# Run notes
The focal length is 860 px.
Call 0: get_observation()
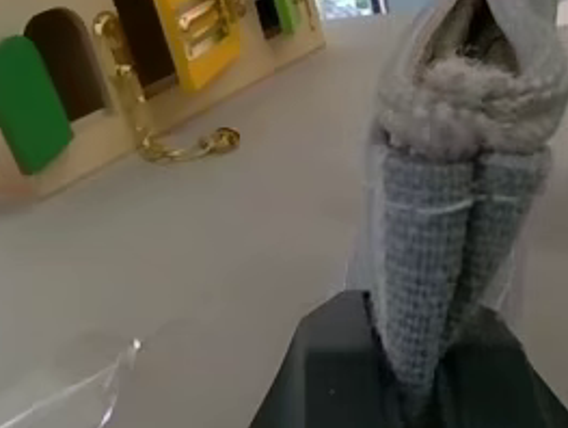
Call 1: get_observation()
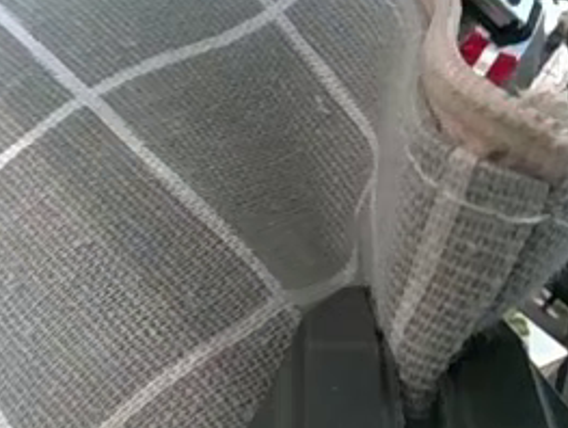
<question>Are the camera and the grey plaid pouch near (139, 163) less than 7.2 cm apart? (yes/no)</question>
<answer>No</answer>
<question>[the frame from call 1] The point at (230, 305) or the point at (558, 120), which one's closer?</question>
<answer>point at (558, 120)</answer>
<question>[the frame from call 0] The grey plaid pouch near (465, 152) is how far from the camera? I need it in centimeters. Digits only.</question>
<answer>6.5</answer>
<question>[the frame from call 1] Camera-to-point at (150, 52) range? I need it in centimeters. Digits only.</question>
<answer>12.3</answer>
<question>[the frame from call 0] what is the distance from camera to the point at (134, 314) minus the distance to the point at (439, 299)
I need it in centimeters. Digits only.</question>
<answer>25.8</answer>
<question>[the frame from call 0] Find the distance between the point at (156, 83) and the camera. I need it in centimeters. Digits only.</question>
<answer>58.1</answer>
